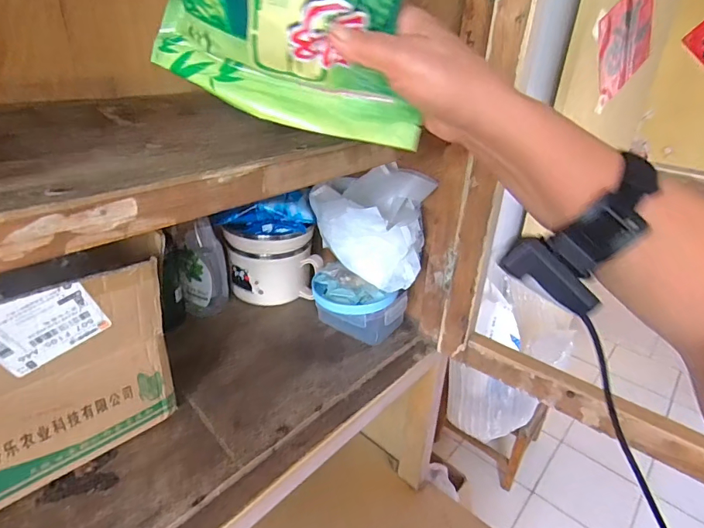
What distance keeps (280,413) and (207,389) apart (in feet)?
0.324

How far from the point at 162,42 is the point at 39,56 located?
23.5cm

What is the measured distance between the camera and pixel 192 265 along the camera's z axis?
61.9 centimetres

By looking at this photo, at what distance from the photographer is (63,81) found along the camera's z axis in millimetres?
494

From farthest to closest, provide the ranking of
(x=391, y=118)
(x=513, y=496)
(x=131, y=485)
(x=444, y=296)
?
1. (x=513, y=496)
2. (x=444, y=296)
3. (x=131, y=485)
4. (x=391, y=118)

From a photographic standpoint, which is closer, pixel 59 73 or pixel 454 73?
pixel 454 73

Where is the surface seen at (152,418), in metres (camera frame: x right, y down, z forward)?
(-0.211, 0.164, 0.467)

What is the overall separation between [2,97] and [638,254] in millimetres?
605

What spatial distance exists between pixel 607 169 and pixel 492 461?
1580 mm

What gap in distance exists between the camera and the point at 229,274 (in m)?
0.673

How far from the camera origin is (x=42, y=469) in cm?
40.4

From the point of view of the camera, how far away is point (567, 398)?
0.511 metres

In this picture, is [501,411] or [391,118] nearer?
[391,118]

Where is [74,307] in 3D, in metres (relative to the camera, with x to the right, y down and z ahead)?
(-0.219, 0.034, 0.348)

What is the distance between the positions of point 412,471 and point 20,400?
58.4 centimetres

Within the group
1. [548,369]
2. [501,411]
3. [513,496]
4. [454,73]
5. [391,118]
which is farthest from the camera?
[513,496]

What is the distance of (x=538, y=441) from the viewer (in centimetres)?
162.4

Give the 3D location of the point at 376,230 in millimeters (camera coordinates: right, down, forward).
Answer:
(30, -42, 539)

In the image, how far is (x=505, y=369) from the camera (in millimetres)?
550

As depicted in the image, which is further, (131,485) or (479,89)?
(131,485)

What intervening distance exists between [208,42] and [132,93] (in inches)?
11.11

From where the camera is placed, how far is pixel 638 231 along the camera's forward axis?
271mm

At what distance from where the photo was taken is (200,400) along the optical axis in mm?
512
